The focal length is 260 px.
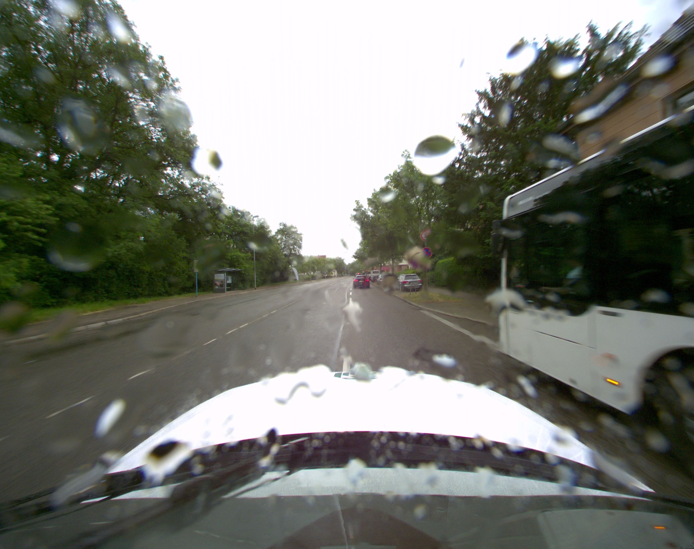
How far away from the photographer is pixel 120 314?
12.9 m

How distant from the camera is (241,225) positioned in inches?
1615

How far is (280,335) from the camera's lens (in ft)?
22.0

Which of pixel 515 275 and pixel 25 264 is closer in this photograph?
pixel 515 275

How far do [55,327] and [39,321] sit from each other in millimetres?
2166

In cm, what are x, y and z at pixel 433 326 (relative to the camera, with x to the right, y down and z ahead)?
(238, 155, 758)

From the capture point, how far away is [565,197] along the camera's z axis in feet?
9.63

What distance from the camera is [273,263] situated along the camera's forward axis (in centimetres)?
4661

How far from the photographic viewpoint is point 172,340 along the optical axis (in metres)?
6.66

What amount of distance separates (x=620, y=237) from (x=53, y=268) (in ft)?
72.4

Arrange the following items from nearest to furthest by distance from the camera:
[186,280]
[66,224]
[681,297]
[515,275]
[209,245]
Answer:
[681,297] → [515,275] → [66,224] → [186,280] → [209,245]

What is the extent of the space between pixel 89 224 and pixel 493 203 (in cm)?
2344

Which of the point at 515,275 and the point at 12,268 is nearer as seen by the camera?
the point at 515,275

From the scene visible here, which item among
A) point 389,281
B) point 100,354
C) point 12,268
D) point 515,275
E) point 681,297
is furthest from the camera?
point 389,281

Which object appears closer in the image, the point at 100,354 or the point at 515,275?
the point at 515,275

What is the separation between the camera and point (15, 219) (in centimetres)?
1067

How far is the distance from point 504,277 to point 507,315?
58 centimetres

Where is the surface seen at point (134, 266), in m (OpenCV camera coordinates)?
(-16.32, -0.47, 19.48)

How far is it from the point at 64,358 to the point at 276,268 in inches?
1893

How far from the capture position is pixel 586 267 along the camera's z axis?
2795mm

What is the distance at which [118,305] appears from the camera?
16343 millimetres

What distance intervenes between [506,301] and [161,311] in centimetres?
1713

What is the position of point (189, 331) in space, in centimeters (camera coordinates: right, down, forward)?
(-478, 170, 765)
